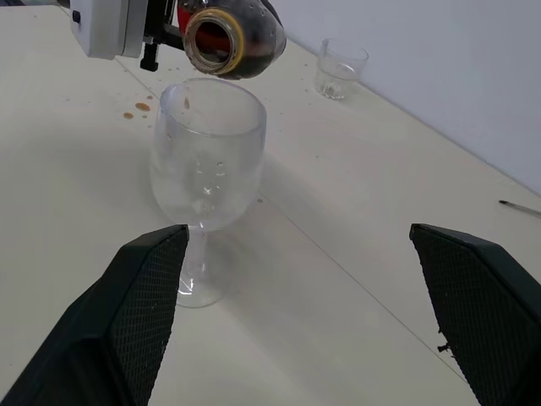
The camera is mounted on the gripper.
What's the straight distance from the tumbler @ column 341, row 68 over to the spot at pixel column 532, row 22? -> About 26.4 cm
Find the distance between the tumbler @ column 341, row 68 and the camera. -> About 57.2 cm
How far is the spot at pixel column 532, row 22 from where the picture was taken? -> About 45.2 cm
